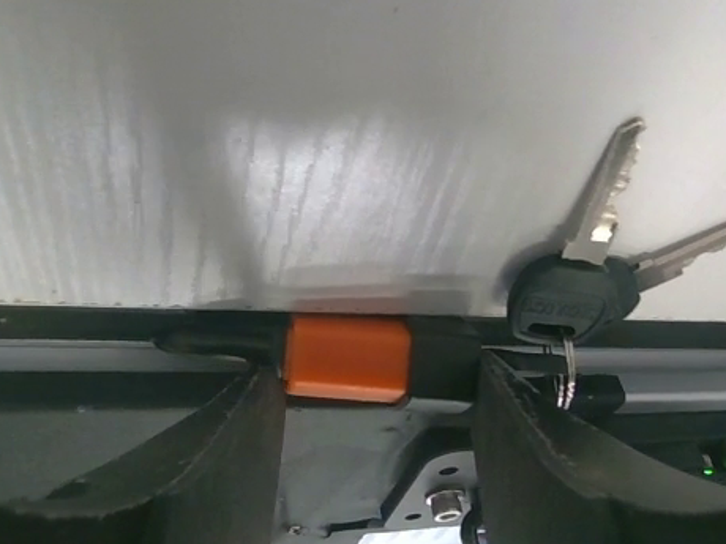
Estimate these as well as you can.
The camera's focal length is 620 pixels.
Estimate depth: the spot at (207, 347). Measure in inches.
=> 5.2 inches
Under 3 inches from the camera, the orange block at pixel (344, 357)?
=> no
Is the spot at (535, 317) located more distant from the camera compared to the spot at (333, 109)?
=> yes
what is distance of the spot at (557, 100) to the camera
Measure in inches.
=> 3.9 inches
Work out how far the orange block at pixel (344, 357) is from the spot at (256, 454). Measure in inches.
=> 1.2 inches
How far does the spot at (256, 454) lie from the point of view of this shot in inches?
=> 4.3 inches
In this picture, how far from the camera is the spot at (395, 201) in inches?
=> 4.4 inches
